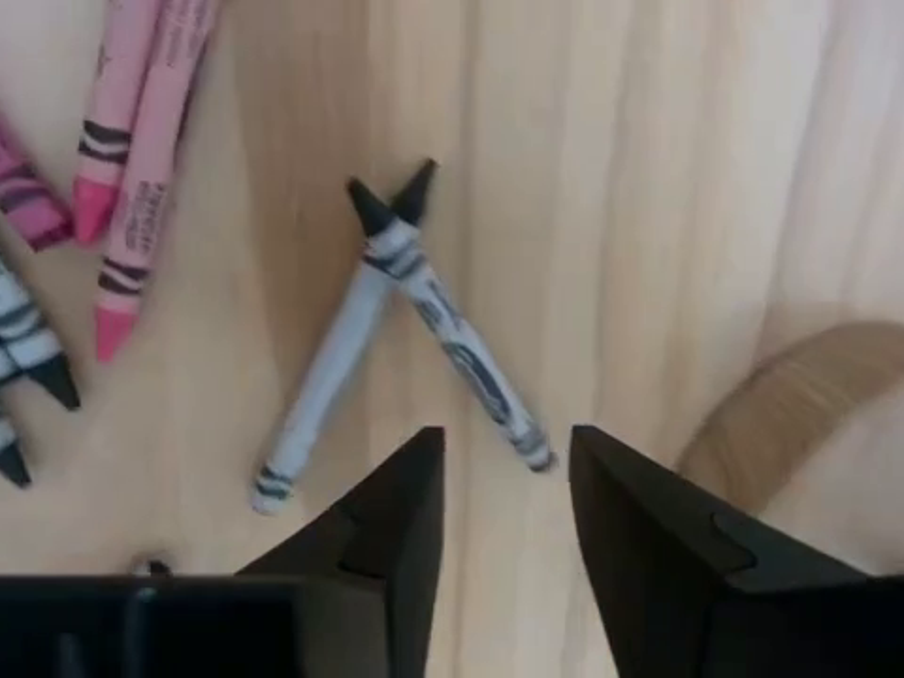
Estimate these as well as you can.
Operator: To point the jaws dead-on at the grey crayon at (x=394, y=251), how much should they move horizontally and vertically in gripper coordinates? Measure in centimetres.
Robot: 2.4 to the left, 2.8 up
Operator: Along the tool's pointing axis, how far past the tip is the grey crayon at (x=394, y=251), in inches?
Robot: 1.3
